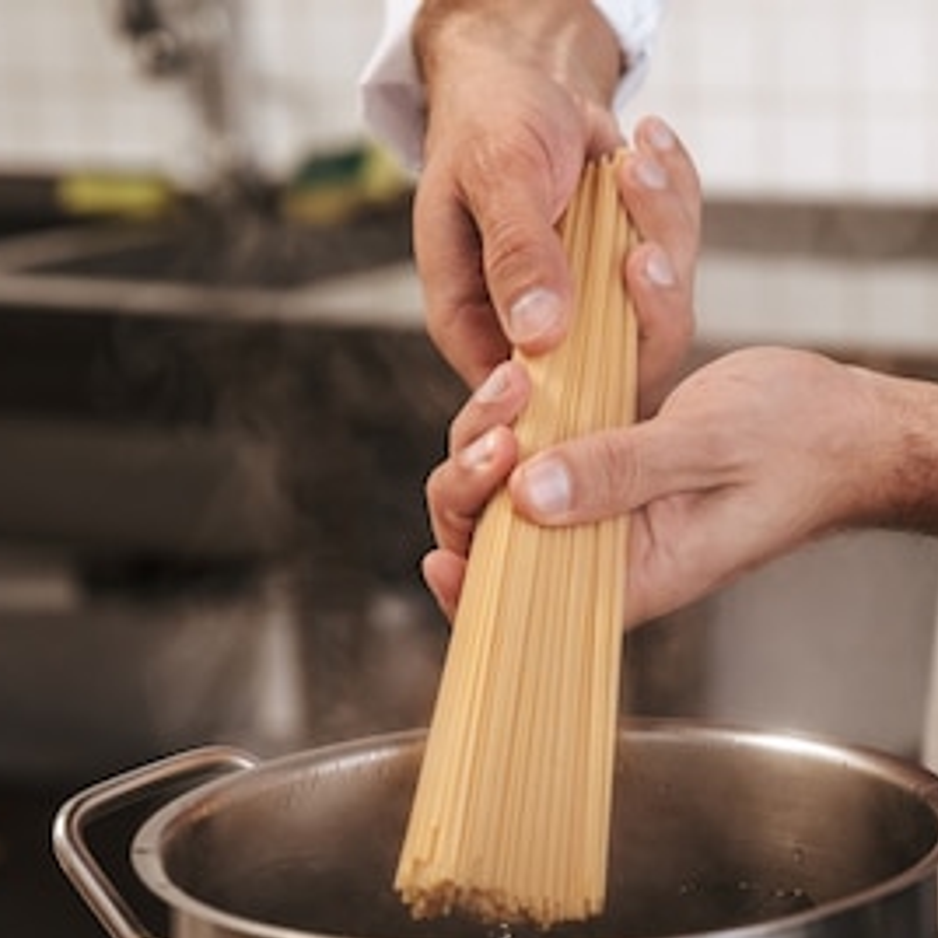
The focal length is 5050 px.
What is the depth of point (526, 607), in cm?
159.7
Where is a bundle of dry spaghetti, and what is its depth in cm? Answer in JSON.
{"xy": [537, 642], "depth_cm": 159.5}
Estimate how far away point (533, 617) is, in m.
1.599
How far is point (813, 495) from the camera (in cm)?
167.7
